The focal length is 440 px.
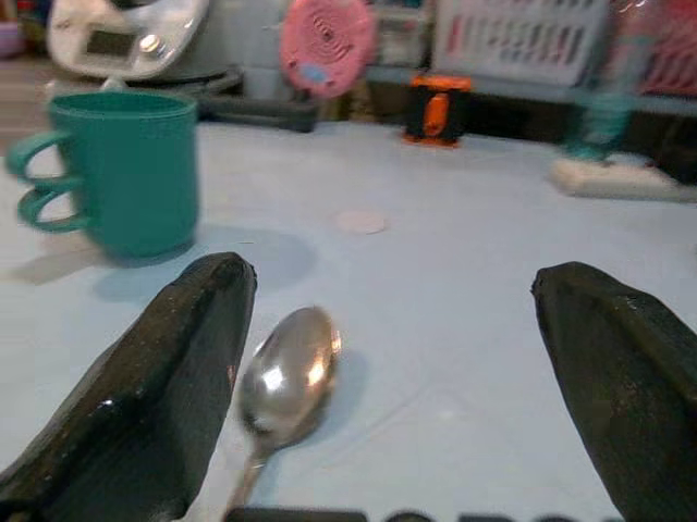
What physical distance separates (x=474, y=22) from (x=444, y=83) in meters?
0.121

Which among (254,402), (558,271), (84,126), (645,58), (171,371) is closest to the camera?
(171,371)

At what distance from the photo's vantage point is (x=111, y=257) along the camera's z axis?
0.929 ft

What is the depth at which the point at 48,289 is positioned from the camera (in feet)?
0.817

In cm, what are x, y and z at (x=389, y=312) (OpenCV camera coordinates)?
(2.5, 3.4, 25.6)

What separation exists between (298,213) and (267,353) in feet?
0.634

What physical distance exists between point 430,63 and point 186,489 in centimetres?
68.4

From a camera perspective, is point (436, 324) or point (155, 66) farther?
point (155, 66)

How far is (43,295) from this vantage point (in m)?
0.245

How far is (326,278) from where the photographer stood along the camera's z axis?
28.1cm

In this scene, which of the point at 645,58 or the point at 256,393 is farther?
the point at 645,58

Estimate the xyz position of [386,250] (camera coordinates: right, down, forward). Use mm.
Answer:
(29, -2, 321)

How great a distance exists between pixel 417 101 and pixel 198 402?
1.850ft

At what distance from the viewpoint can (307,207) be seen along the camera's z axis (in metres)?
0.379

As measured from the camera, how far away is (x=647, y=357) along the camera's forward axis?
0.064 m

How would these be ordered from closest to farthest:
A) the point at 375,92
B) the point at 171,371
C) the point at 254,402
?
1. the point at 171,371
2. the point at 254,402
3. the point at 375,92

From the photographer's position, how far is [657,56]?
562 mm

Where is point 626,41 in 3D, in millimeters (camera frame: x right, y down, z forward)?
(345, -261, 538)

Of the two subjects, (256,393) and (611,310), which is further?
(256,393)

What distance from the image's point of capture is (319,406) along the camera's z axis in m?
0.175

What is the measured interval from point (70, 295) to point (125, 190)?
0.067 meters

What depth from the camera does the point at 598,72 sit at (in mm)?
589

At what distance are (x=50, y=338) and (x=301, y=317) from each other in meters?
0.125
